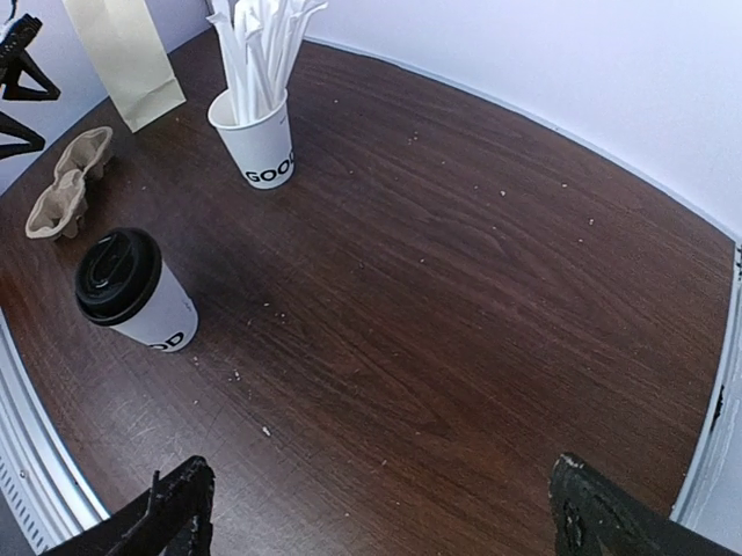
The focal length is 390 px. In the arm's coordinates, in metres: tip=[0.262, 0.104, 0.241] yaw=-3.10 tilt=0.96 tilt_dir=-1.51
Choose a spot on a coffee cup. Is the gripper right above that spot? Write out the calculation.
Coffee cup: at (130, 294)
Going straight down, the gripper lands at: (392, 489)
Gap right in the picture ≈ -0.196 m
Gap up in the picture ≈ 0.125 m
Picture right, in the arm's axes = (cos(yaw), sin(yaw)) = (cos(-3.10), sin(-3.10)) = (-0.999, -0.042)
Picture up, in the arm's axes = (-sin(yaw), cos(yaw)) = (0.042, -0.999)
Move = gap right × picture right + gap up × picture up = -0.196 × (-0.999, -0.042) + 0.125 × (0.042, -0.999) = (0.201, -0.117) m
Target = tip + move = (0.262, 0.104) + (0.201, -0.117) = (0.463, -0.013) m
Distance to move = √(0.201² + (-0.117)²) = 0.233 m
Lined up (within 0.02 m)? 0.233 ≥ 0.02, so no
